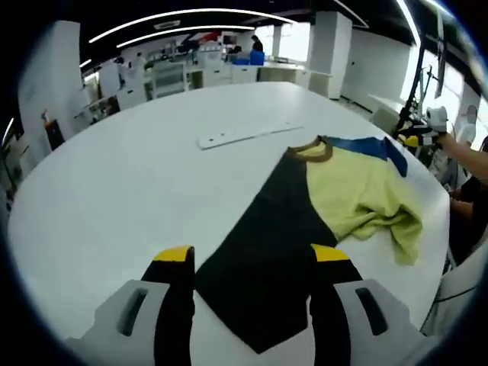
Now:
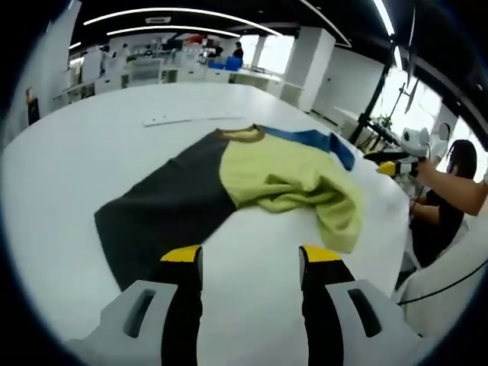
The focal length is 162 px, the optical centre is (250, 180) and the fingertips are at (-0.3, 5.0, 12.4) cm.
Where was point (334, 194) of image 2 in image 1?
[406, 215]
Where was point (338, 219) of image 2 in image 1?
[411, 240]
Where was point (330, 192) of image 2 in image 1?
[403, 214]
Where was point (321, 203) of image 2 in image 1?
[395, 224]
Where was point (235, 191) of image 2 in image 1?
[337, 228]
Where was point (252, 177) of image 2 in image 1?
[341, 206]
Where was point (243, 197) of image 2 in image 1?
[343, 232]
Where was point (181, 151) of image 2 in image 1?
[263, 182]
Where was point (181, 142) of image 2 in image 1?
[256, 168]
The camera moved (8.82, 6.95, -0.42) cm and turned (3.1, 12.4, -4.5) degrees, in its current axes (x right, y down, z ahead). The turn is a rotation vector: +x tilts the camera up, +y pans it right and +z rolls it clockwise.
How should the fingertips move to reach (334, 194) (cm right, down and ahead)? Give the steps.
Same point in image 1: (406, 215)
Lens distortion: too large to triangulate
Estimated depth ~ 22.3 cm
Right of the camera ~ 12.8 cm
Down from the camera ~ 2.0 cm
Offset = (right, down, depth) - fingertips = (12.8, 2.0, 22.3) - (-0.3, 5.0, 12.4) = (13.1, -3.0, 9.9) cm
Between the fingers? no
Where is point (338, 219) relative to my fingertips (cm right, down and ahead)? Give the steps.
Same point in image 1: (411, 240)
Lens distortion: too large to triangulate
Estimated depth ~ 19.2 cm
Right of the camera ~ 12.0 cm
Down from the camera ~ 5.3 cm
Offset = (right, down, depth) - fingertips = (12.0, 5.3, 19.2) - (-0.3, 5.0, 12.4) = (12.3, 0.3, 6.8) cm
Between the fingers? no
